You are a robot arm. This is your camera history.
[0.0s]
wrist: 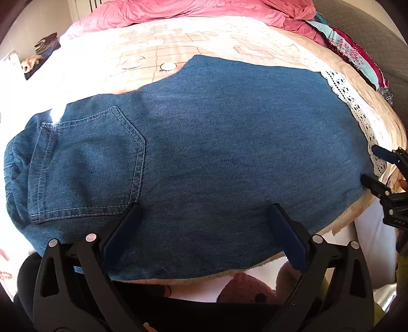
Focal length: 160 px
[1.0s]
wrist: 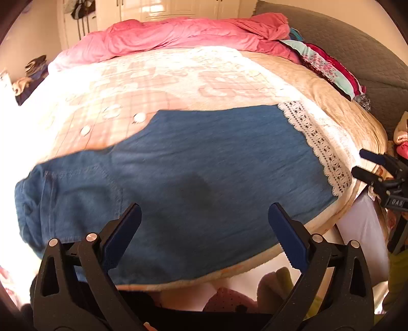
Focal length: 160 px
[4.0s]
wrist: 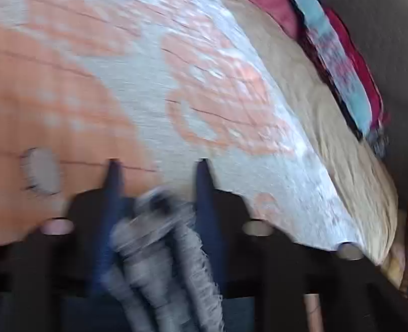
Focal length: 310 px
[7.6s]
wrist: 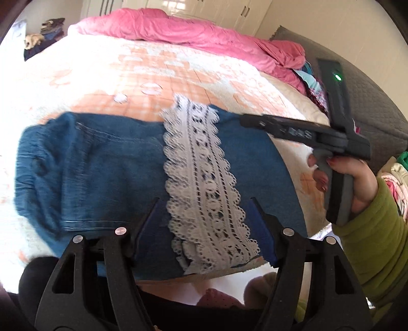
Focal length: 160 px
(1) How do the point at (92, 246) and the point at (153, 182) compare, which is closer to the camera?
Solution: Should be the point at (92, 246).
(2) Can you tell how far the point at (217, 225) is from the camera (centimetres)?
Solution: The depth is 13.2 centimeters.
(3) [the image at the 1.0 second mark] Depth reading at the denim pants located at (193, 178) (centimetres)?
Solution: About 17.8 centimeters from the camera.
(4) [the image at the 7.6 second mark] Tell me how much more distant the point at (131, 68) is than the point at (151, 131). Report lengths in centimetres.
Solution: The point at (131, 68) is 12.8 centimeters farther back.
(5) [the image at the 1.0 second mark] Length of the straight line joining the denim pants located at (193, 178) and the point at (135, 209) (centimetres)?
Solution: Roughly 9.3 centimeters.
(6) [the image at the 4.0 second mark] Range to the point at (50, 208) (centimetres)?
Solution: The point at (50, 208) sits about 16.1 centimeters away.
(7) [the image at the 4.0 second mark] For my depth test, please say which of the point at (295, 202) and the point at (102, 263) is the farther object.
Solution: That would be the point at (295, 202).
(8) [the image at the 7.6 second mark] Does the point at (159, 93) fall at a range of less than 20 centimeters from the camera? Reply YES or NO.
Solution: NO
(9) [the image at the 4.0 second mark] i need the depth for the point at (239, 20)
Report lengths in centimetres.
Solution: I'd say 64.0 centimeters.
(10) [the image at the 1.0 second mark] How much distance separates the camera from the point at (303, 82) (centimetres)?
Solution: The depth is 49.1 centimeters.
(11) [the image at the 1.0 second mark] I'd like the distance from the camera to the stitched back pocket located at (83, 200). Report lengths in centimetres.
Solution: 13.6 centimeters, roughly.
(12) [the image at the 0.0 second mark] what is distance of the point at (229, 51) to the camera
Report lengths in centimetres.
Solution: Somewhere near 23.7 centimeters.
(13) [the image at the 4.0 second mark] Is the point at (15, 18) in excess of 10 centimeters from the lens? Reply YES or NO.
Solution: YES
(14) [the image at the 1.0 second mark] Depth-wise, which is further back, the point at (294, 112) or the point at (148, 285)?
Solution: The point at (294, 112).
